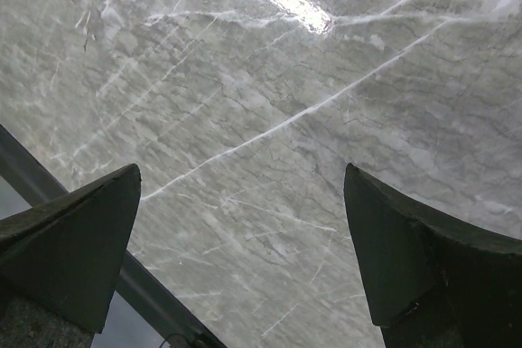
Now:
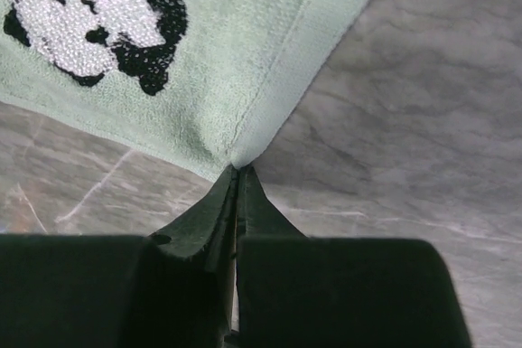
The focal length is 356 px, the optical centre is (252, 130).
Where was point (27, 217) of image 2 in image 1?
hidden
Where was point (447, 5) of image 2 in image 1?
[380, 118]
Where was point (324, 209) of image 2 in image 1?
[314, 222]
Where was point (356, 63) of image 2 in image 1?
[342, 135]
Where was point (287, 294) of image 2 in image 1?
on the gripper
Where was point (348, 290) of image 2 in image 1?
on the gripper
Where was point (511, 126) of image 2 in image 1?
[410, 185]
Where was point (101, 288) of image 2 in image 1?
on the gripper
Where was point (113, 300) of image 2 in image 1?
on the gripper
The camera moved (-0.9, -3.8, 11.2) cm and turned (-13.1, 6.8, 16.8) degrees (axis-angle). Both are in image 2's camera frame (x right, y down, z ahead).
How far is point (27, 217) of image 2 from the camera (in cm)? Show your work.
In image 1: hidden, so can't triangulate
Estimated depth: about 27.4 cm
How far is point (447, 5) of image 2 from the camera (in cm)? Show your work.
In image 1: (380, 118)
Lens distortion: small
Corrected for the turn = (380, 118) rotated by (13.1, -6.8, -16.8) degrees = (318, 6)
Parallax in x = 318 - 447 = -129 px
Pixels from centre = 318 - 252 = 66 px
Depth = (focal length * move right - pixels from centre * move ahead) / parallax = (356 * (-0.9) - 66 * 11.2) / (-129) = (-320.4 - 739.2) / (-129) = -1059.6 / (-129) = 8.2 cm
